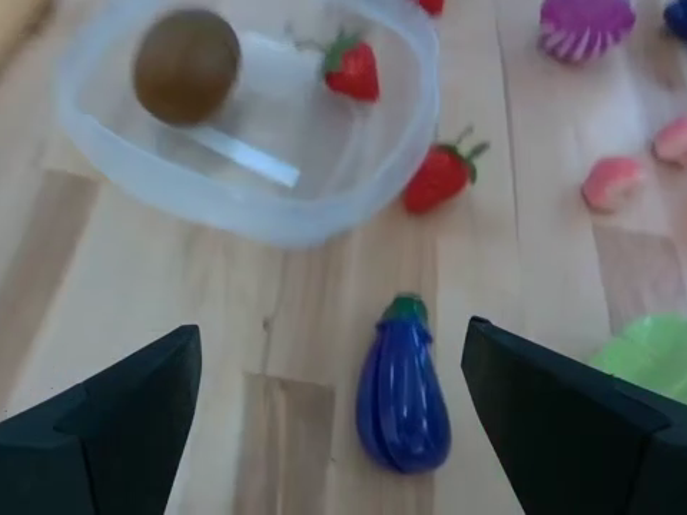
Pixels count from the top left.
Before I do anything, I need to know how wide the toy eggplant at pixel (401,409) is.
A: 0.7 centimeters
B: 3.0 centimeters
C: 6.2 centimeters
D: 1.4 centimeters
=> B
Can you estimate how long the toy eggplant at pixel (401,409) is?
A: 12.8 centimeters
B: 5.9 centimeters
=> B
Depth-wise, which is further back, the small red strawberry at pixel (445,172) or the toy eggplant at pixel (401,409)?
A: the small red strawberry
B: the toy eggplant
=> A
